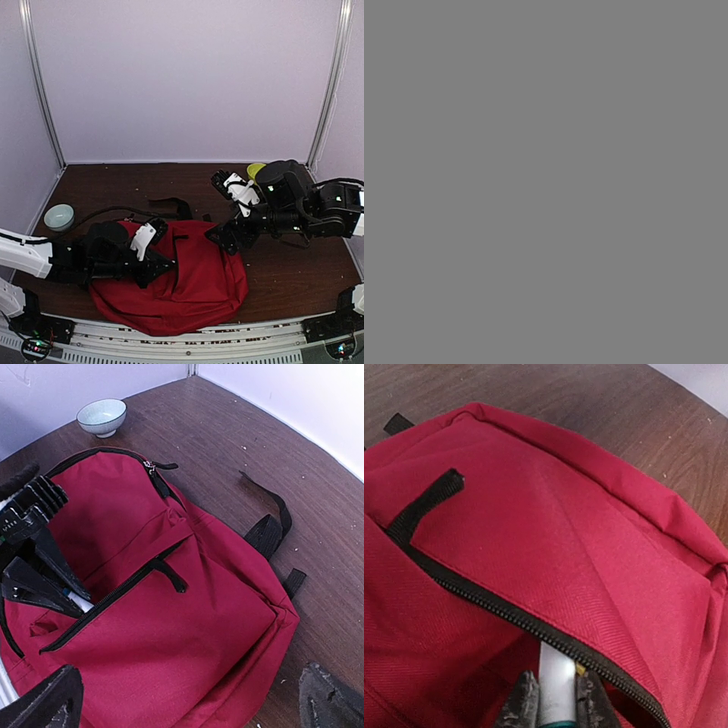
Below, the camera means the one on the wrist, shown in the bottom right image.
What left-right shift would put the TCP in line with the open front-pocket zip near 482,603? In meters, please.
Left 0.026m.
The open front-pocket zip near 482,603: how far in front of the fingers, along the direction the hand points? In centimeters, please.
Approx. 1.8cm.
